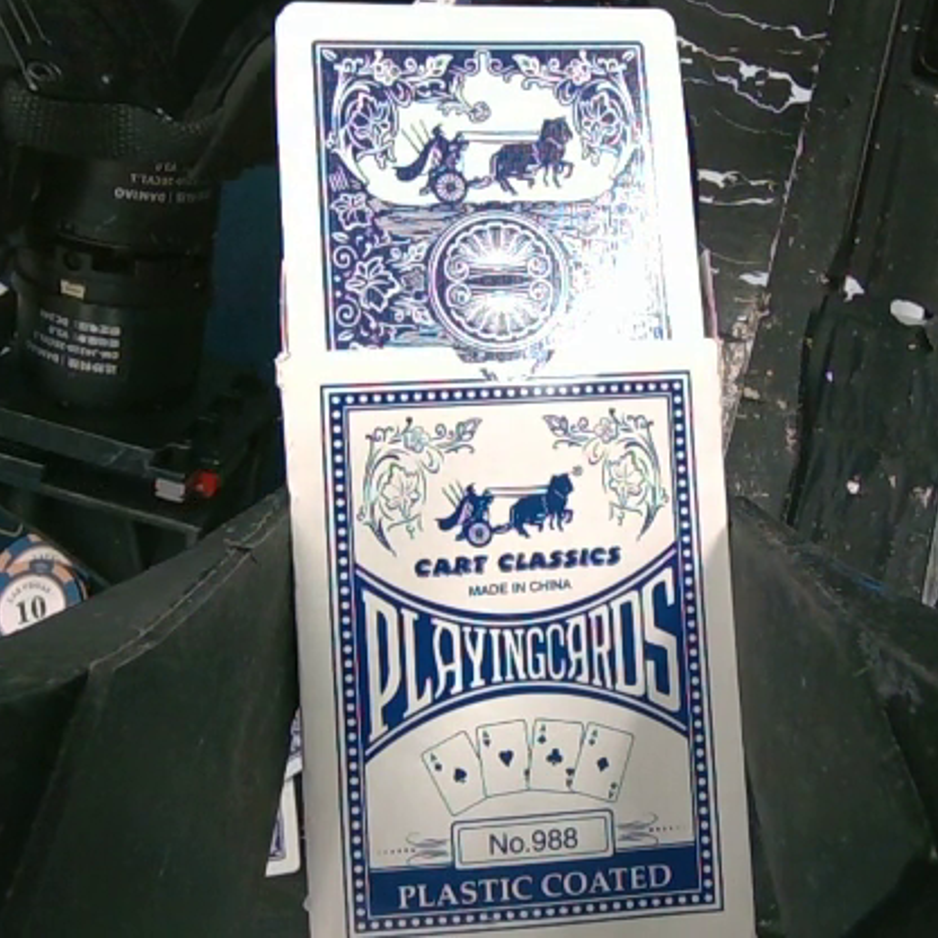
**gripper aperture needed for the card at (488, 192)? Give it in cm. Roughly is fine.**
6 centimetres

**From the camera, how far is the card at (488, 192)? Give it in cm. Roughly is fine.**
14 centimetres

